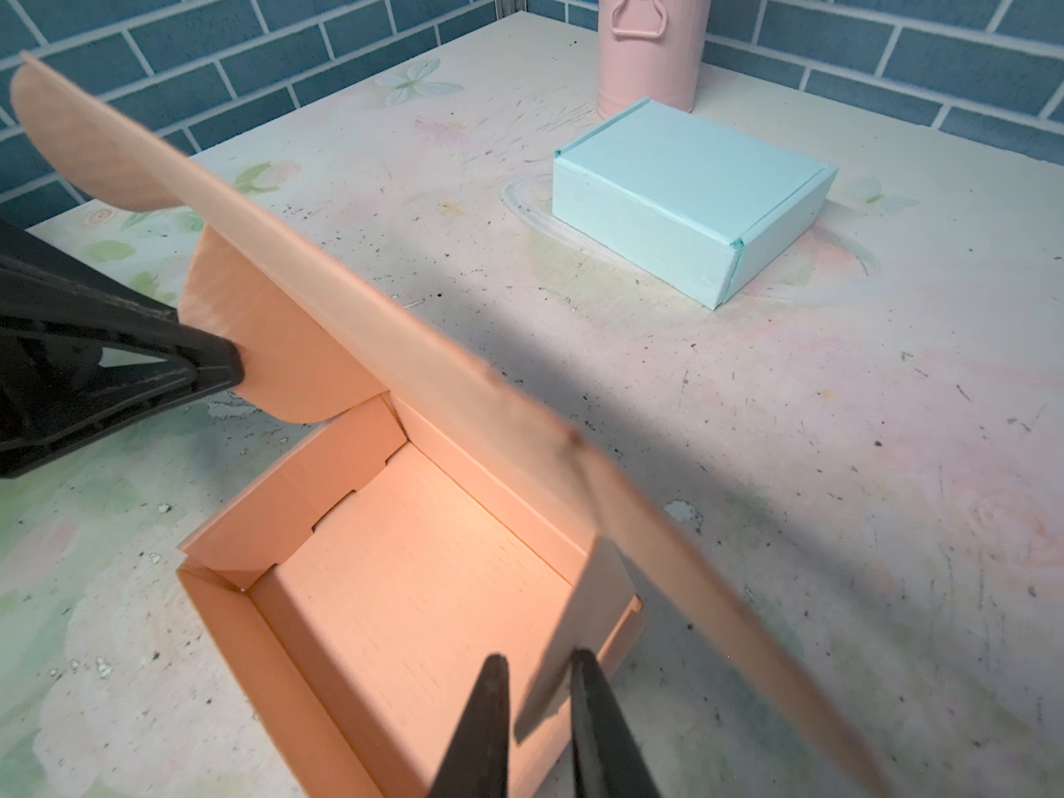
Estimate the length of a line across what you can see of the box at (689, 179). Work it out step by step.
Physical size ≈ 11.6 cm
Opposite edges: (655, 274), (710, 123)
Size in pixels = √((710 - 655)² + (274 - 123)²) = 161 px
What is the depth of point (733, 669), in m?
0.178
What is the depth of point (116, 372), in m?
0.164
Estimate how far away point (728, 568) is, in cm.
19.9
